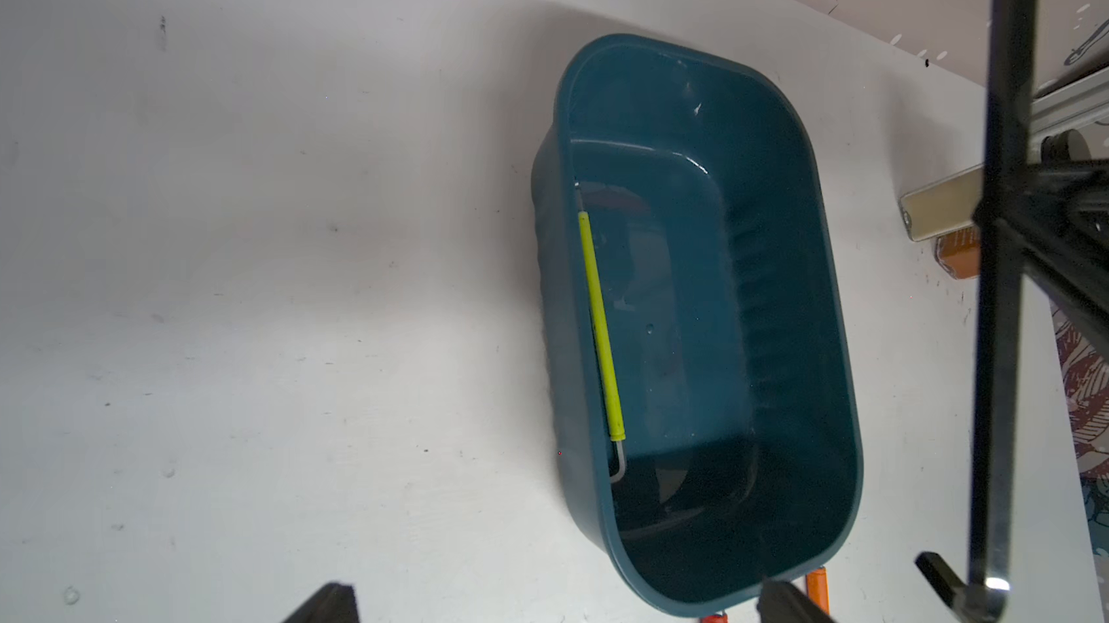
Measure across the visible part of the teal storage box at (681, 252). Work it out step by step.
True span: about 24.4 cm
Opposite edges: (652, 40), (730, 605)
Span in the image = sqrt((730 - 652)^2 + (605 - 40)^2) = 570 px
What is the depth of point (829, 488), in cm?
24.3
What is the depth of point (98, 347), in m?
0.17
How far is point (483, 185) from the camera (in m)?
0.24
